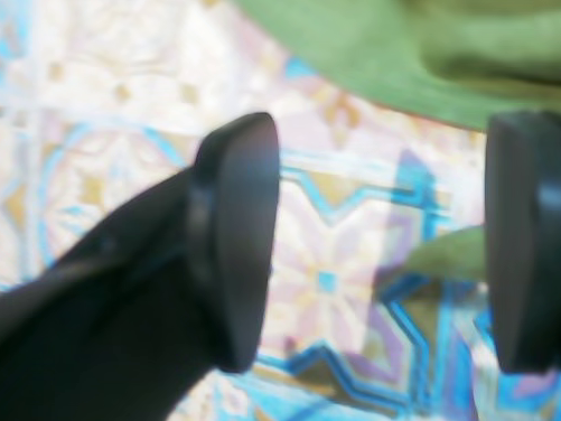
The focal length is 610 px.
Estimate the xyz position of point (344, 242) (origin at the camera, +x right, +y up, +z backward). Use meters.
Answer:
(0.023, -0.011, -0.210)

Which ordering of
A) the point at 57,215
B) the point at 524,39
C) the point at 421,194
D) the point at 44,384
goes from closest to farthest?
the point at 44,384, the point at 524,39, the point at 421,194, the point at 57,215

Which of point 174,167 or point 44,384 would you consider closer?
point 44,384

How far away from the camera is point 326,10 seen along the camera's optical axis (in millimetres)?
200

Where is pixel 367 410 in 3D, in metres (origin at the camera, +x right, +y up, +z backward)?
(0.031, -0.070, -0.215)

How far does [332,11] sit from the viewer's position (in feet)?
0.652

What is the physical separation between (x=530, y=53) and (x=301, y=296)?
0.114 metres

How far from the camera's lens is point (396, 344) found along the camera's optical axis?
0.673ft

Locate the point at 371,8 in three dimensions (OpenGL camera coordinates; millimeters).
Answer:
(29, 65, -192)

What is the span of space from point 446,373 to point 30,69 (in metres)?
0.203

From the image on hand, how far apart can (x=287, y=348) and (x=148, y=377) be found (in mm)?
141

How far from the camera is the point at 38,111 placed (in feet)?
0.885

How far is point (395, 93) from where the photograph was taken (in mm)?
192

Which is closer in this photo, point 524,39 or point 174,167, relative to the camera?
point 524,39

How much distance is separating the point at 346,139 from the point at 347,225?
0.096ft

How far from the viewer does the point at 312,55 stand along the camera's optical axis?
205mm

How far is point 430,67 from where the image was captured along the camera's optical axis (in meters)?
0.185

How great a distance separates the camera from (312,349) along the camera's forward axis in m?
0.222

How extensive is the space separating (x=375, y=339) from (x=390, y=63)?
94mm

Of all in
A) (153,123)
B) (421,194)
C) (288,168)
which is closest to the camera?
(421,194)

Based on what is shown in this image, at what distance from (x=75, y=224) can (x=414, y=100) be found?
0.502ft

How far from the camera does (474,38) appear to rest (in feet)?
0.579
